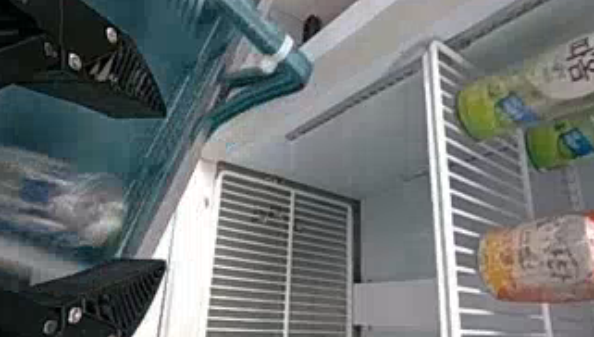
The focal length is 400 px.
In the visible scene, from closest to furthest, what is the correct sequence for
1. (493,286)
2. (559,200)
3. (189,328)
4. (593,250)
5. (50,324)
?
1. (50,324)
2. (593,250)
3. (493,286)
4. (559,200)
5. (189,328)

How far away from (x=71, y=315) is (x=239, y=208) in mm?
634

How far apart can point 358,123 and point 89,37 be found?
480mm

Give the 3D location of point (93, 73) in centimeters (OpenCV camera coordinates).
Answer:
(-7.0, -3.3, 13.8)

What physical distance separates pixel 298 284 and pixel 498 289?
503 mm

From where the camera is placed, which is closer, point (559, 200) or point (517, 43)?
point (517, 43)

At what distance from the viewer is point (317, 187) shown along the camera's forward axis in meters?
0.869

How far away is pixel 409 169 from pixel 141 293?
652mm

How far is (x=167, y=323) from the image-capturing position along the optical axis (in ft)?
2.047

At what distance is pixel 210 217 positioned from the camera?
710mm

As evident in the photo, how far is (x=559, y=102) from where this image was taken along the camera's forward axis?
33.0cm

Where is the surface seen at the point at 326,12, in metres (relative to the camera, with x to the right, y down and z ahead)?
(0.089, -0.472, 1.231)

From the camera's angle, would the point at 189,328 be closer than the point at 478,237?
No

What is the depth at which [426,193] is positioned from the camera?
2.561ft

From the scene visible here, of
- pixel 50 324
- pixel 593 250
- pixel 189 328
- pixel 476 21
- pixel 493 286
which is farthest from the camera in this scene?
pixel 189 328

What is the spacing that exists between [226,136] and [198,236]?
0.182 meters

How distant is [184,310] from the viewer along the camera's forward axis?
64.4cm

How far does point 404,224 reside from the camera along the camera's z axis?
31.89 inches

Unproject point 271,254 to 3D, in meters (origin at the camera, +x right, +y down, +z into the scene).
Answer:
(-0.050, 0.166, 0.767)

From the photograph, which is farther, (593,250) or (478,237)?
(478,237)

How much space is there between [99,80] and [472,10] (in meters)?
0.347

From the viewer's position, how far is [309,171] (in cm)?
78.2

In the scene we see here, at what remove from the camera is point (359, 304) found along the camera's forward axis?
2.704 ft
